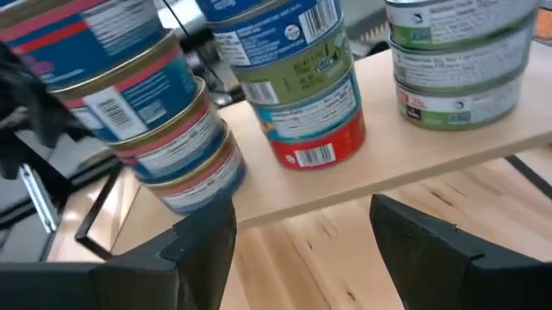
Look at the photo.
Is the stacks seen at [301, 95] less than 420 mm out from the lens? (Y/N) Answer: Y
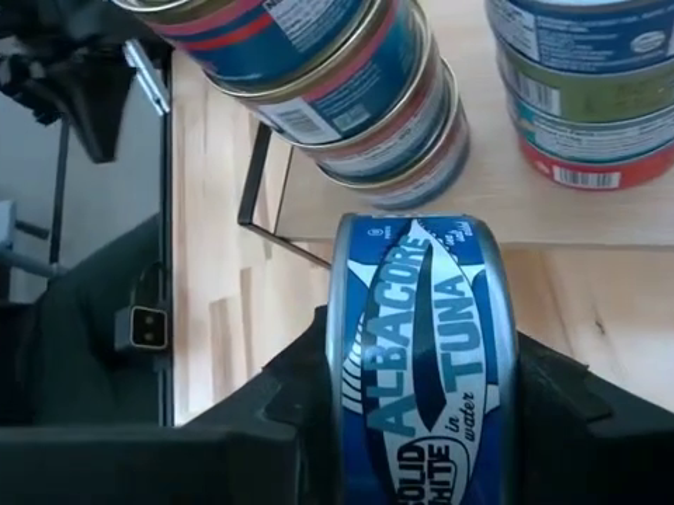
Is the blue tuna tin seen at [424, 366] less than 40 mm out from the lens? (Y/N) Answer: N
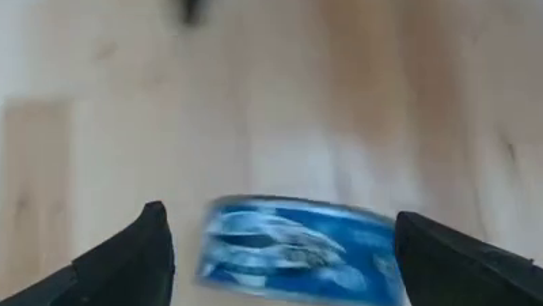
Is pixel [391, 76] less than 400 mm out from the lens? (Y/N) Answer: Y
